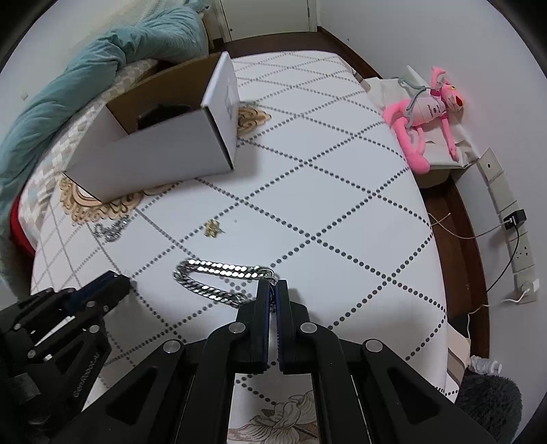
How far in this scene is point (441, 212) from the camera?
571 millimetres

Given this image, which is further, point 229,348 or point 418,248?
point 418,248

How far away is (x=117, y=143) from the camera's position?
0.398 ft

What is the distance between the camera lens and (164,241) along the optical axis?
16.2 centimetres

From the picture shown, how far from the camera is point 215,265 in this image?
0.488 ft

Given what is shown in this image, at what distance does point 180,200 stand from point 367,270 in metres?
0.163

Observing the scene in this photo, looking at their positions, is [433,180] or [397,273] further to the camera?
[433,180]

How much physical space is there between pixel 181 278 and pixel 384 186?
179mm

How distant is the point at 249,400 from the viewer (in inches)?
4.32

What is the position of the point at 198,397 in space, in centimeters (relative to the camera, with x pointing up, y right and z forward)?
(-4.4, -1.9, 4.0)

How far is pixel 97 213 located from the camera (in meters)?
0.189

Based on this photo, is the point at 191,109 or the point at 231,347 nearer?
the point at 231,347

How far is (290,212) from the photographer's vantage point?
0.157 metres

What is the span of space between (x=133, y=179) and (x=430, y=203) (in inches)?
32.20

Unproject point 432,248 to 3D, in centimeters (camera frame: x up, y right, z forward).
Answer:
(-1.3, 12.6, 12.9)

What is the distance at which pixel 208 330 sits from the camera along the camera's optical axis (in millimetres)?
132

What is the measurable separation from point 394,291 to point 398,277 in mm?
10

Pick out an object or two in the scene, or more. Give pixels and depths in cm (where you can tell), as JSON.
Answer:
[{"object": "sparkly silver bracelet", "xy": [111, 230]}, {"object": "white cardboard box", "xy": [164, 154], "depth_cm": 14.6}, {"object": "pink plush toy", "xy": [424, 116], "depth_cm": 45.0}, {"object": "thick silver curb chain", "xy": [212, 277]}]
